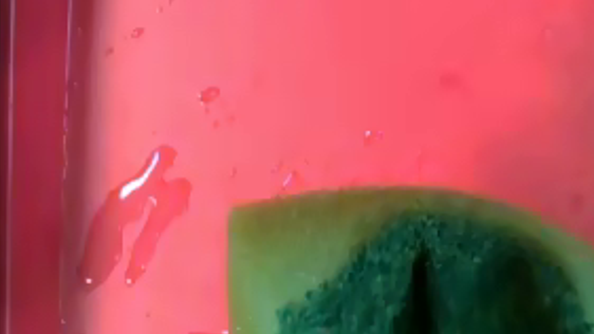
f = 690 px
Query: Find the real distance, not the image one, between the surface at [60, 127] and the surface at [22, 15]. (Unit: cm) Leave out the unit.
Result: 3.2
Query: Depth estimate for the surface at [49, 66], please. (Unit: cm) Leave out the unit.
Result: 20.9
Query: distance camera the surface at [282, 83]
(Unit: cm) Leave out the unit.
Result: 21.4
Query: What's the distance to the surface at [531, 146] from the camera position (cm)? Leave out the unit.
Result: 21.7
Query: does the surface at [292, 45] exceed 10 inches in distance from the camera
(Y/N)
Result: N
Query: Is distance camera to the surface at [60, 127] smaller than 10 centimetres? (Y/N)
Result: N
